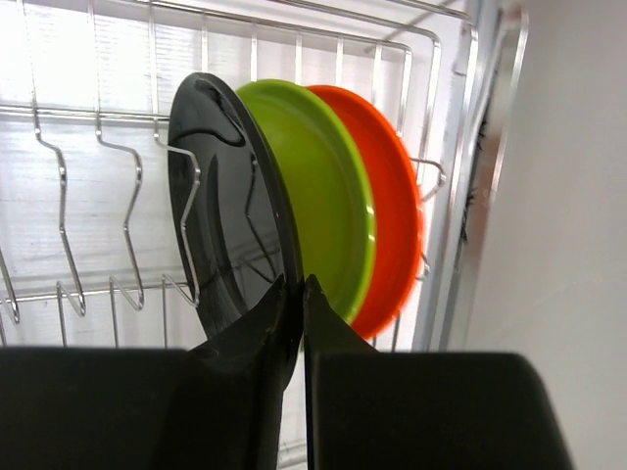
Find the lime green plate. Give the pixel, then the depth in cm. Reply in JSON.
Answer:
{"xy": [323, 206], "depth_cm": 18.4}

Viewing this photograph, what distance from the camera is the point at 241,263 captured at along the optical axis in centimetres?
18.6

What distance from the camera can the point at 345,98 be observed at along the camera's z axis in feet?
0.614

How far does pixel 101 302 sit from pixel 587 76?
435 millimetres

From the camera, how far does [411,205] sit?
175mm

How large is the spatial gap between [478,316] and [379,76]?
301 millimetres

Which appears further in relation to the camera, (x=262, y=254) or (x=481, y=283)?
(x=481, y=283)

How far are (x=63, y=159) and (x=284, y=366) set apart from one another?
0.692ft

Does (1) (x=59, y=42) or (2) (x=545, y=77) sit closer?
(1) (x=59, y=42)

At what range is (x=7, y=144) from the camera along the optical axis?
0.728 feet

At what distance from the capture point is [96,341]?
0.275 m

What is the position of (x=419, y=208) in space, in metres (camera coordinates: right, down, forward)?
(0.048, -0.015, 0.175)

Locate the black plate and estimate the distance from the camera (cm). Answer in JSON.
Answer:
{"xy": [220, 225], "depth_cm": 19.7}

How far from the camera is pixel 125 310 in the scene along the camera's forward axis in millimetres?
277

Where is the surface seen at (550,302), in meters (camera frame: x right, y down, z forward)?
(0.229, 0.059, 0.369)

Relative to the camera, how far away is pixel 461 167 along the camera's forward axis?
407 millimetres

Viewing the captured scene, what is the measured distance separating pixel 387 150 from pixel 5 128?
218 mm

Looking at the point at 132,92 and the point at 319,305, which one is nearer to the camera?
the point at 319,305

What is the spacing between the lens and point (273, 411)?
0.289ft
